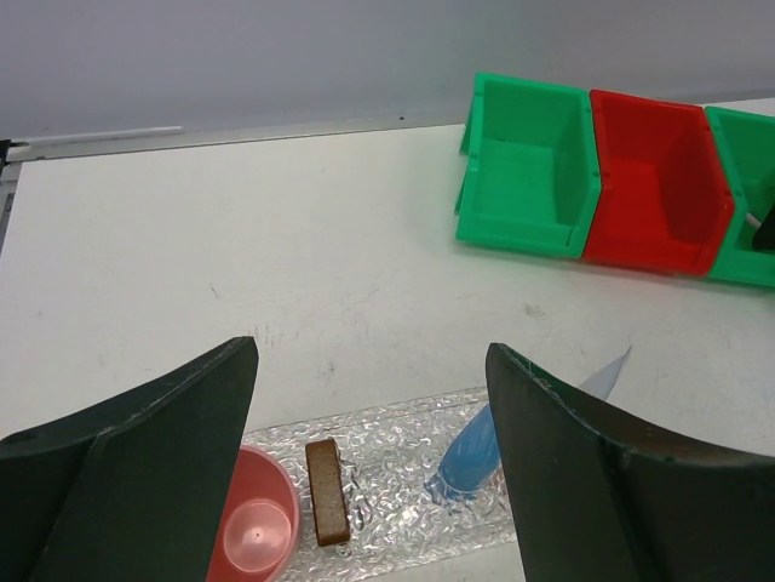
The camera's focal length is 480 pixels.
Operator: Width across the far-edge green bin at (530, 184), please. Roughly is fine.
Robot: 12 cm.
